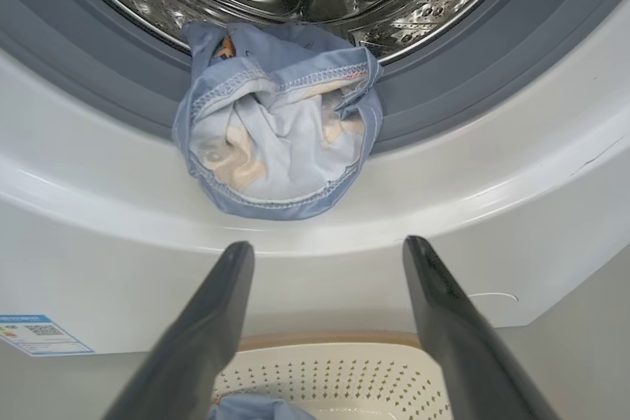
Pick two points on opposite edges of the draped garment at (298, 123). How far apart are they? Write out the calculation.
Actual size ≈ 10.1 cm
Edge pixels: (177, 111), (379, 131)
Size in pixels = √((379 − 177)² + (131 − 111)²) = 203 px
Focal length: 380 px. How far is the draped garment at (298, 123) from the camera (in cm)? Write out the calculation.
Depth = focal length × actual size / size in pixels = 380 × 10.1 / 203 = 18.9 cm
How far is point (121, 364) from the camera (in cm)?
37.7
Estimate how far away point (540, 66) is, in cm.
18.8
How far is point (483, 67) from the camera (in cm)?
19.0
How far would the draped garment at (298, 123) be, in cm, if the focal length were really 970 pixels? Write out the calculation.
Depth = focal length × actual size / size in pixels = 970 × 10.1 / 203 = 48.3 cm
